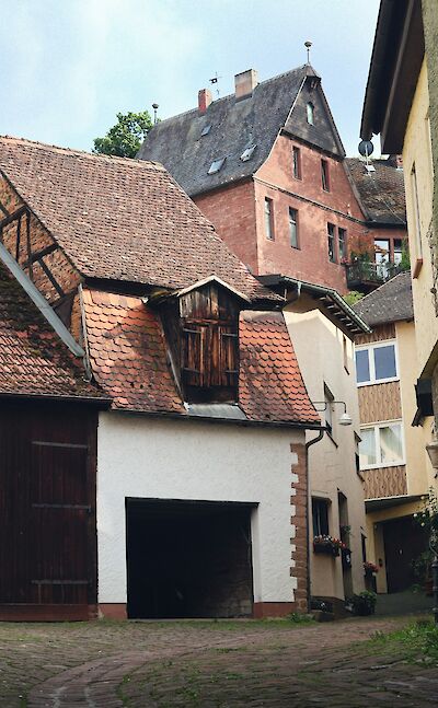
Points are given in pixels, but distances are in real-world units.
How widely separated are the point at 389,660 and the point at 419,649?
0.64 metres

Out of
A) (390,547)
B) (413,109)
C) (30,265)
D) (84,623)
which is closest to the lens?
(413,109)

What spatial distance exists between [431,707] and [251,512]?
17125 millimetres

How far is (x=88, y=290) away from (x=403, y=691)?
16.8 meters

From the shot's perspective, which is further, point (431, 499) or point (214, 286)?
point (214, 286)

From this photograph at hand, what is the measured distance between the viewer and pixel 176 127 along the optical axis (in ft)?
202

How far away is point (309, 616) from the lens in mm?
25531

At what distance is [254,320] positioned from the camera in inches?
1115

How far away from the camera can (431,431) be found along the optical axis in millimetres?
22609

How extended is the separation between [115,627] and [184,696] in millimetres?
11358

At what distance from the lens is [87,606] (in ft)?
77.7

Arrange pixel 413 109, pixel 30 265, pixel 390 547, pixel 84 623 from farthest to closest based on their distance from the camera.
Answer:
pixel 390 547
pixel 30 265
pixel 84 623
pixel 413 109

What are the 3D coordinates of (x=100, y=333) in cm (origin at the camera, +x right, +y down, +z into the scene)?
(-217, -38, 2559)

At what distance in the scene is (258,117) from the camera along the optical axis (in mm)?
57094

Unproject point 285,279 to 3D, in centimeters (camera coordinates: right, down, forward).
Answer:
(139, -156, 2942)

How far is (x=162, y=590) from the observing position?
2931 centimetres

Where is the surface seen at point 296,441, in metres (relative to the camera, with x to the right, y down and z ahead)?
(1.48, 1.68, 26.88)

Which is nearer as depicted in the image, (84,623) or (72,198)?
(84,623)

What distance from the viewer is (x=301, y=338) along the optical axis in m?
31.2

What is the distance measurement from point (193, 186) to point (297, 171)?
4.27m

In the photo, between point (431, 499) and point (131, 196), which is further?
point (131, 196)

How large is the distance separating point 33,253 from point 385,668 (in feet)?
56.3

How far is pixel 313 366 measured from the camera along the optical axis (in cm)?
3141
